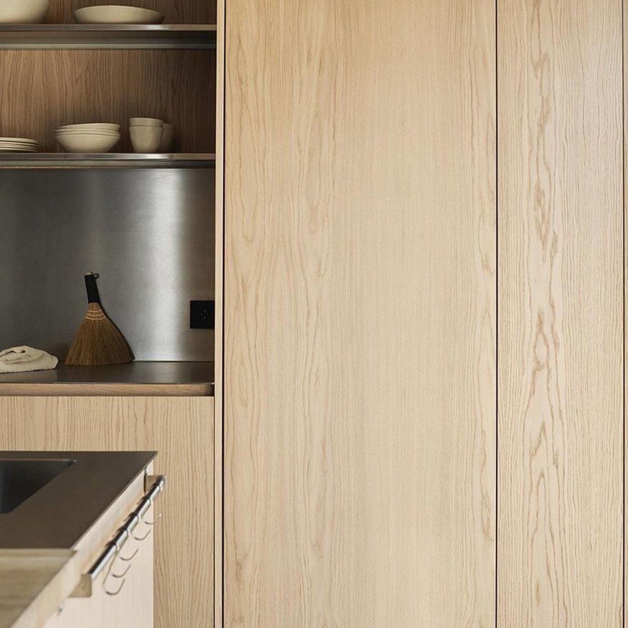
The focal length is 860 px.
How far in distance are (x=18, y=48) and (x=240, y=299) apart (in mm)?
1210

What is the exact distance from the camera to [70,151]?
2.54 metres

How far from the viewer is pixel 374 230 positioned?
223 centimetres

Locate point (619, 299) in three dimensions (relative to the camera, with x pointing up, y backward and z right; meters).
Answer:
(0.04, -2.22, 0.79)

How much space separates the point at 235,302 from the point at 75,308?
0.80 meters

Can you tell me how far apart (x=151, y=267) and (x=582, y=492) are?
1486mm

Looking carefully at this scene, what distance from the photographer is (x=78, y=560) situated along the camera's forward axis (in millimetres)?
990

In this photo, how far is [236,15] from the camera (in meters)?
2.23

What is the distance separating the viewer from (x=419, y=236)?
2.23 meters

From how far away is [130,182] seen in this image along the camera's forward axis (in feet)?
9.22

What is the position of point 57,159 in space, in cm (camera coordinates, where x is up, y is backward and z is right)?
(44, -247, -73)

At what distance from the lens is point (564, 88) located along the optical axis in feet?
7.27

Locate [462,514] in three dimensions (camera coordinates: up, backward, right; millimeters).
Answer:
(-519, -2224, 382)

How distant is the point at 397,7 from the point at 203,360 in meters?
1.25

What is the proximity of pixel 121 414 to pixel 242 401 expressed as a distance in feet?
1.02

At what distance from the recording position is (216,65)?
236 centimetres

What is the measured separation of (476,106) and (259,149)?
570 millimetres

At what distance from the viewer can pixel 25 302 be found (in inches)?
111
